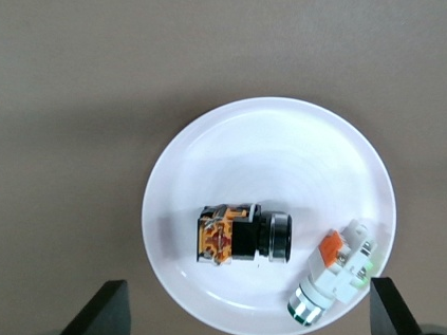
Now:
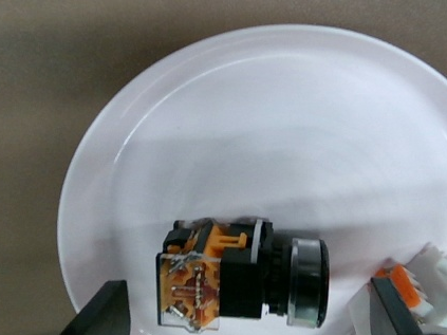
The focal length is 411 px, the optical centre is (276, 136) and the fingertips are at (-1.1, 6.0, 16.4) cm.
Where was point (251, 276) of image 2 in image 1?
[249, 230]
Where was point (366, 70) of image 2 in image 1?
[311, 120]
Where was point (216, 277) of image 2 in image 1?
[229, 231]
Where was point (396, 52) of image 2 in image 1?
[326, 111]
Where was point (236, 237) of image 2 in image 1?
[240, 212]
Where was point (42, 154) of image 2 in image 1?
[131, 170]
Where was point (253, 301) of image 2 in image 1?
[250, 245]
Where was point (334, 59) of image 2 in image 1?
[293, 114]
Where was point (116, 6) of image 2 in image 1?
[176, 87]
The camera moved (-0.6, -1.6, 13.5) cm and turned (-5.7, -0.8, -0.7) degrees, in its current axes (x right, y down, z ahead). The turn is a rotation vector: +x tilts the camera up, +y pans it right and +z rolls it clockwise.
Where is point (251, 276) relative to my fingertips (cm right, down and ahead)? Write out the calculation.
Same point in image 1: (249, 230)
Lens distortion: small
Corrected for the turn = (249, 230) rotated by (5.7, 0.8, 0.7) degrees = (254, 187)
Shift in y = 187 - 276 = -89 px
Pixels from centre = 187 - 136 = 51 px
Depth = (focal length × move down - pixels from centre × move ahead) / shift = (411 × (-1.6) - 51 × 13.5) / (-89) = (-657.6 - 688.5) / (-89) = -1346.1 / (-89) = 15.1 cm
Right of the camera = (x - centre x) × depth / focal length = (251 - 276) × 15.1 / 411 = -0.9 cm
Down from the camera = (y - centre y) × depth / focal length = (276 - 136) × 15.1 / 411 = 5.1 cm
From the fingertips = (right, down, depth) - fingertips = (-0.9, 5.1, 15.1) - (-1.1, 6.0, 16.4) = (0.2, -0.9, -1.3) cm
Would closing now pinch that exact spot? yes
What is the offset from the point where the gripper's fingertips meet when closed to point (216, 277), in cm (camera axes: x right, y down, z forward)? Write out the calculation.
Same point in image 1: (229, 231)
Lens distortion: small
Corrected for the turn = (229, 231) rotated by (5.7, 0.8, 0.7) degrees = (235, 188)
Shift in y = 188 - 277 = -89 px
Pixels from centre = 188 - 136 = 52 px
Depth = (focal length × move down - pixels from centre × move ahead) / shift = (411 × (-1.6) - 52 × 13.5) / (-89) = (-657.6 - 702) / (-89) = -1359.6 / (-89) = 15.3 cm
Right of the camera = (x - centre x) × depth / focal length = (216 - 276) × 15.3 / 411 = -2.2 cm
Down from the camera = (y - centre y) × depth / focal length = (277 - 136) × 15.3 / 411 = 5.2 cm
From the fingertips = (right, down, depth) - fingertips = (-2.2, 5.2, 15.3) - (-1.1, 6.0, 16.4) = (-1.1, -0.8, -1.1) cm
Would closing now pinch that exact spot? yes
